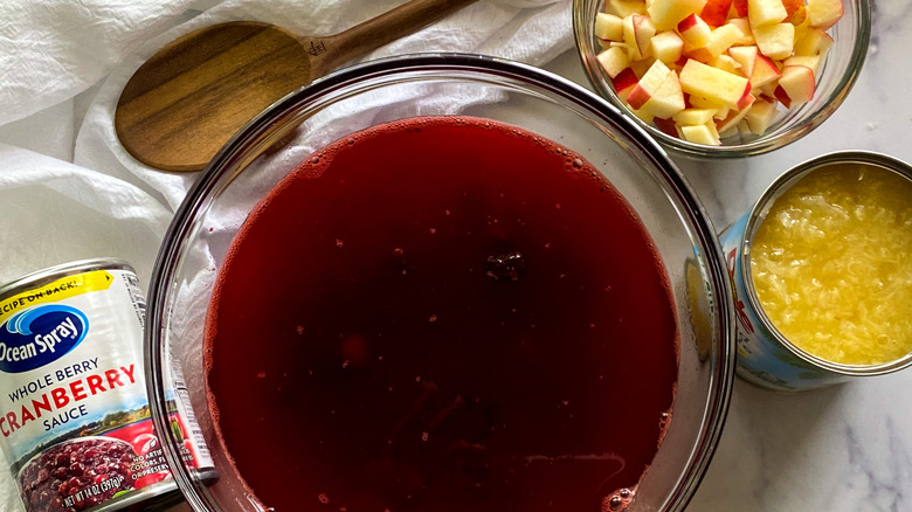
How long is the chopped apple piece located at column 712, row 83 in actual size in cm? About 2.7 cm
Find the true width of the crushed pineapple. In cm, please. About 8.1 cm
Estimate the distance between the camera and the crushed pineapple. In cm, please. About 55.4 cm
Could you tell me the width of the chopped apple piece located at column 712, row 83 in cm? About 1.3 cm
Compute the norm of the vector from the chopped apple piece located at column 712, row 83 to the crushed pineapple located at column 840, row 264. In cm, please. About 9.1 cm
